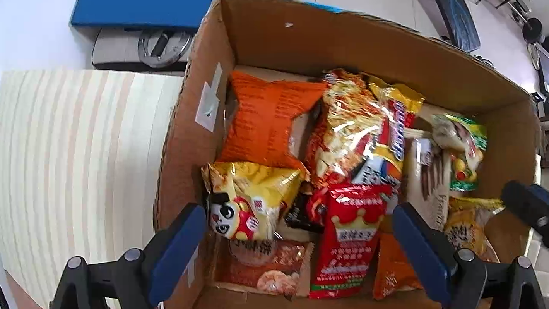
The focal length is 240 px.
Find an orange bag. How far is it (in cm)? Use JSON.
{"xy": [265, 121], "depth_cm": 17.7}
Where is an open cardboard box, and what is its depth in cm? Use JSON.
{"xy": [334, 43], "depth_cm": 16.8}
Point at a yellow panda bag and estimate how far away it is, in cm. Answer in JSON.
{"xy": [249, 202], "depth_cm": 16.9}
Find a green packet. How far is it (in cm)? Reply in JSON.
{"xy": [462, 144], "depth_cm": 20.3}
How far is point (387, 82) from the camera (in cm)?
21.5
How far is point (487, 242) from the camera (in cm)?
18.0
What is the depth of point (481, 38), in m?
1.164
